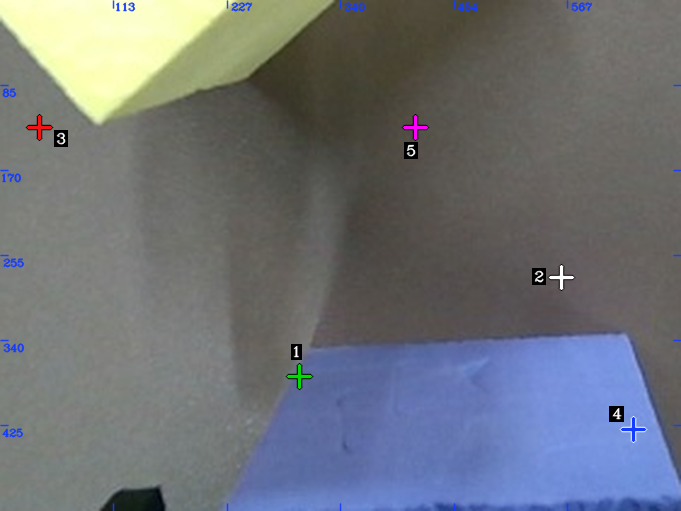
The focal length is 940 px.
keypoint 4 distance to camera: 13.4 centimetres
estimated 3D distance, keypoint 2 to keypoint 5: 3.9 centimetres
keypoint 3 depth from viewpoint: 18.1 centimetres
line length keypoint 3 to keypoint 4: 11.8 centimetres
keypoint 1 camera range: 17.0 centimetres
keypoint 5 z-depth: 16.9 centimetres
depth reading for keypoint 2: 17.2 centimetres
